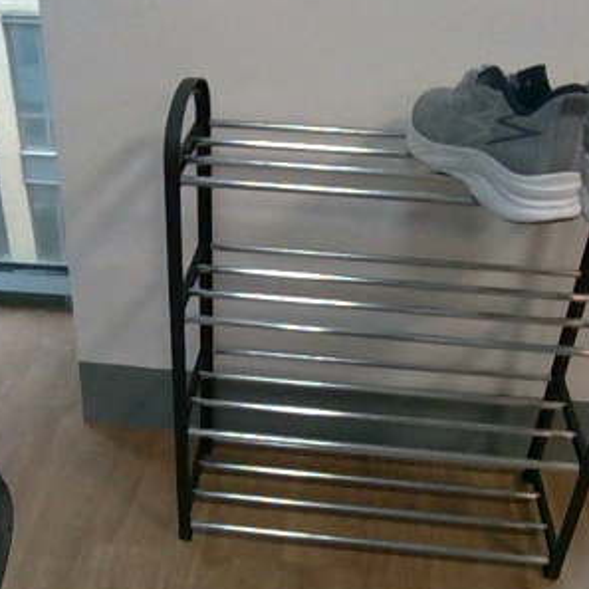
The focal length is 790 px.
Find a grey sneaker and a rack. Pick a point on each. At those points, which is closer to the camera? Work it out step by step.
Grey sneaker: at (504, 133), depth: about 63.7 cm
Rack: at (266, 415), depth: about 108.1 cm
Compare the depths: 63.7 < 108.1
Closer: grey sneaker
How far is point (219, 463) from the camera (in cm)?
104.7
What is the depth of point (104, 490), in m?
1.06
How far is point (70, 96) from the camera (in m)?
0.92
